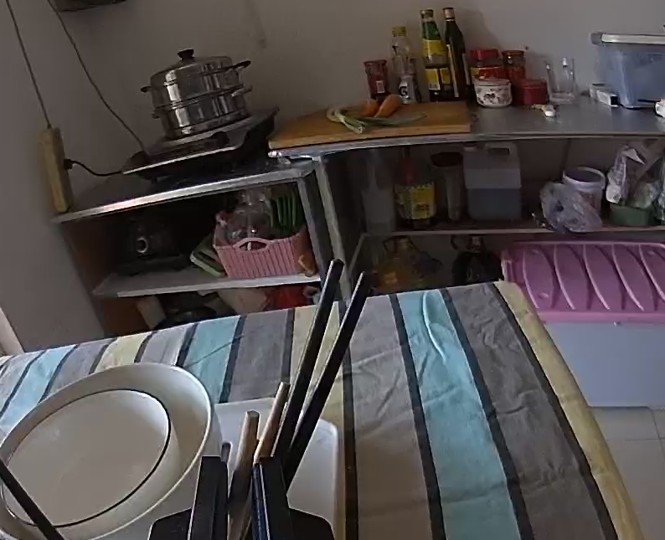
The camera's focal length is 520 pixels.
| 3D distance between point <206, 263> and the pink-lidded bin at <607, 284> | 1.0 meters |
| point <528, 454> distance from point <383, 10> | 1.3 meters |
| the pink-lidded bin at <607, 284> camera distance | 1.2 meters |
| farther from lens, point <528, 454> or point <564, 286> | point <564, 286> |
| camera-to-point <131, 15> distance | 1.4 meters |
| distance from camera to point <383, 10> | 1.3 meters |
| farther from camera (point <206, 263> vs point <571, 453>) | point <206, 263> |
